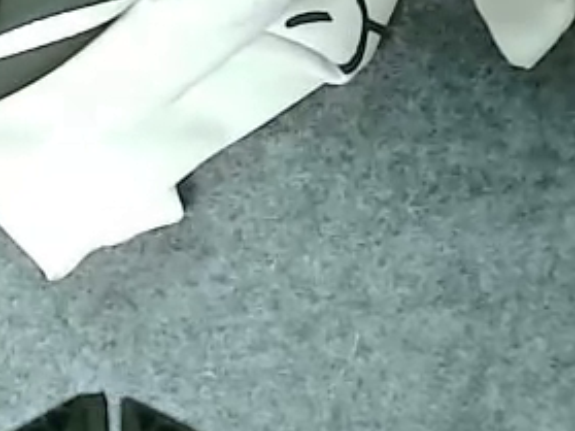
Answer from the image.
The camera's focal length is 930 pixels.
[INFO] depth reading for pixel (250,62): 21.0 cm
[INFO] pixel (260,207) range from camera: 23.1 cm
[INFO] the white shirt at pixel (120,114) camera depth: 20.1 cm
